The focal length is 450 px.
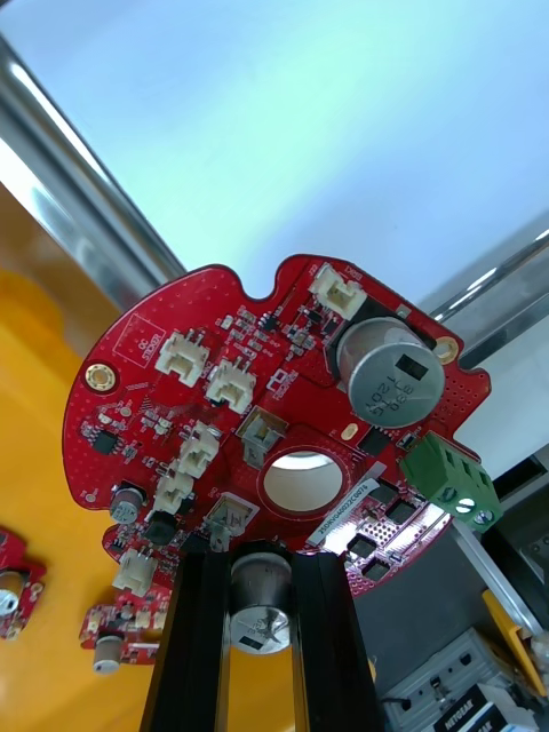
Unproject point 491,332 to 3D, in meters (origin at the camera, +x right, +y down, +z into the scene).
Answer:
(0.113, -0.011, 0.222)

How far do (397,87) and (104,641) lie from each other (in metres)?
0.345

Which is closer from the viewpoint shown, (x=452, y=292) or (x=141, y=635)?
(x=452, y=292)

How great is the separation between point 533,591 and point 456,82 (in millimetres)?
561

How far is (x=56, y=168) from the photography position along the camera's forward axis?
0.588 ft

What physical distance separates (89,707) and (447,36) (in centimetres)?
45.5

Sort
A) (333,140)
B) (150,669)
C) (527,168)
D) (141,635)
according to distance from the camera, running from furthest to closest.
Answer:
1. (150,669)
2. (141,635)
3. (527,168)
4. (333,140)

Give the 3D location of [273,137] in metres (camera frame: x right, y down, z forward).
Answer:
(0.005, -0.095, 0.196)

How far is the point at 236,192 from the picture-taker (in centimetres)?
20.1

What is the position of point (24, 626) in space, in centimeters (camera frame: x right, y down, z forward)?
(-14.0, 15.9, 25.9)

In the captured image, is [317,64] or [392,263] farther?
[392,263]

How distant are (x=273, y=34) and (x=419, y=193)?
0.095 meters

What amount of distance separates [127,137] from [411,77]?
12.6 centimetres

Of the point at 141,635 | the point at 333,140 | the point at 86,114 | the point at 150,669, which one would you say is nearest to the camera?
the point at 86,114

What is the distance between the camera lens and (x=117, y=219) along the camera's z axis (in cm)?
19.4

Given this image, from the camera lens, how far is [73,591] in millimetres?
271

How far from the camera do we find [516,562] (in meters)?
0.515

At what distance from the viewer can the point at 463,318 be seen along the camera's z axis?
0.233 meters

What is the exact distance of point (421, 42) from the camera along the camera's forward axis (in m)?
0.192

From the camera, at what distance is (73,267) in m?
0.204

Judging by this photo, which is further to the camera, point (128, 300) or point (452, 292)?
point (452, 292)

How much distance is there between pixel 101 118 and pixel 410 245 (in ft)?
0.500

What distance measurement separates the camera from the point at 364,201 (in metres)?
0.214
